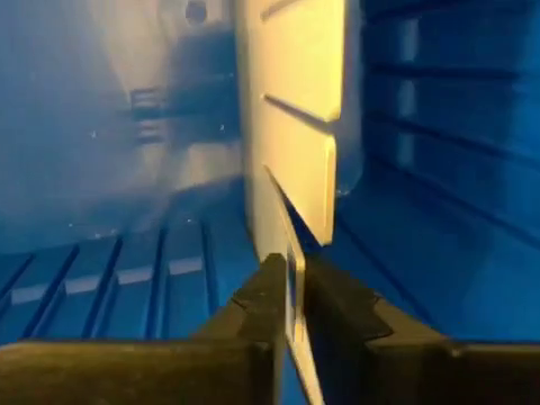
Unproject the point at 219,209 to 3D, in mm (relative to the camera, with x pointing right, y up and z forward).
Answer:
(-42, -6, 304)

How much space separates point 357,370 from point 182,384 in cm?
3.7

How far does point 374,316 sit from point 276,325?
1.8cm

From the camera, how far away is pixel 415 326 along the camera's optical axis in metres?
0.06

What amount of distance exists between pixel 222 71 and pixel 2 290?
0.712 feet

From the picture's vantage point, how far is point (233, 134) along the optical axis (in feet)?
0.93

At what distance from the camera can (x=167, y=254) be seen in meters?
0.27

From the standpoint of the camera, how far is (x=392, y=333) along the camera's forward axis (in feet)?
0.20

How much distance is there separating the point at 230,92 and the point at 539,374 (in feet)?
0.86

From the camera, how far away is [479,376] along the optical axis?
0.117 ft

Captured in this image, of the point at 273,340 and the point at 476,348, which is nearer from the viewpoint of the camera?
the point at 476,348

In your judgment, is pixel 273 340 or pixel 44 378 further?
pixel 273 340

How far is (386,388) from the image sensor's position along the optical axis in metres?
0.05

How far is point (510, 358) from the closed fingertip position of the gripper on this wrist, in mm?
76

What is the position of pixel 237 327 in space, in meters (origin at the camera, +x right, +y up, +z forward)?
(-0.005, -0.021, 0.061)

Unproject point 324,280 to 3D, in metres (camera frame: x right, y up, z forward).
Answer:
(0.012, -0.018, 0.082)

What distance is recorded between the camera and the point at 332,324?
0.242 ft

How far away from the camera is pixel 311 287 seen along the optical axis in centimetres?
8.8

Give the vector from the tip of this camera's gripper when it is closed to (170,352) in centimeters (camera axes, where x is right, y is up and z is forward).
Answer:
(-1.7, 0.6, -7.5)

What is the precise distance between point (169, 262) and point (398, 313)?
21.3 cm

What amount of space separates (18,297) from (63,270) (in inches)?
1.32

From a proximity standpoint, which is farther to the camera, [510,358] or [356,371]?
[356,371]

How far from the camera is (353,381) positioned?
64 mm
